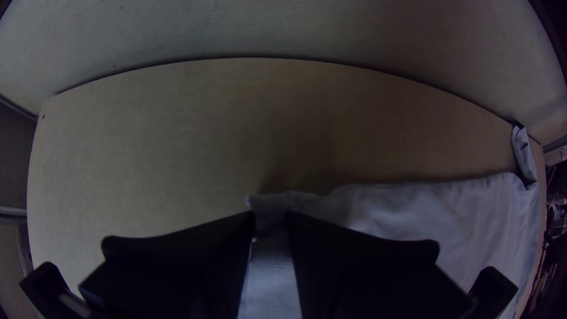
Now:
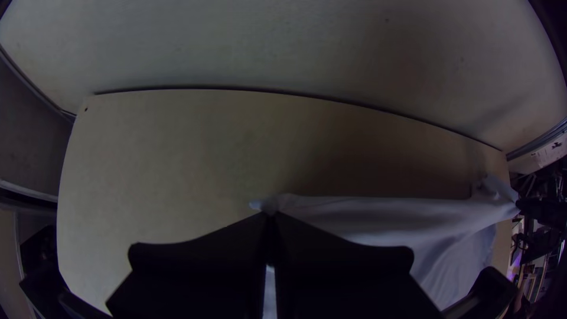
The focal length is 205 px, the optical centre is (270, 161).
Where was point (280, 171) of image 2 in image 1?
[306, 209]
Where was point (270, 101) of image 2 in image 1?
[282, 71]
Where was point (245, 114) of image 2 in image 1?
[236, 97]
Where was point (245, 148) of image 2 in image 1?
[236, 165]
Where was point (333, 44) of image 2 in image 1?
out of view
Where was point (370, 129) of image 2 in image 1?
[441, 119]
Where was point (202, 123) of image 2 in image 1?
[161, 121]
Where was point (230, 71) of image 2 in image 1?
[207, 26]
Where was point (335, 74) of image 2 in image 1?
[394, 25]
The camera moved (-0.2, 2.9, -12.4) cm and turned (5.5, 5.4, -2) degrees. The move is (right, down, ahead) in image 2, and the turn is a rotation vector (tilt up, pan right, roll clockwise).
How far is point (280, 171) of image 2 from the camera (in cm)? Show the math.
Same point in image 1: (306, 209)
Lens distortion: small
With the camera's turn undone = (306, 209) rotated by (-5.5, -5.4, 2) degrees = (285, 231)
Shift in y = 231 - 171 = 60 px
Pixels from centre = 231 - 161 = 70 px
Depth = (focal length * move down - pixels from centre * move ahead) / shift = (205 * 2.9 - 70 * (-12.4)) / 60 = (594.5 - (-868)) / 60 = 1462.5 / 60 = 24.4 cm
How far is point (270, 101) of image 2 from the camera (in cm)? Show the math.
Same point in image 1: (282, 71)
Lens distortion: too large to triangulate
Depth by eye ≈ 26.9 cm
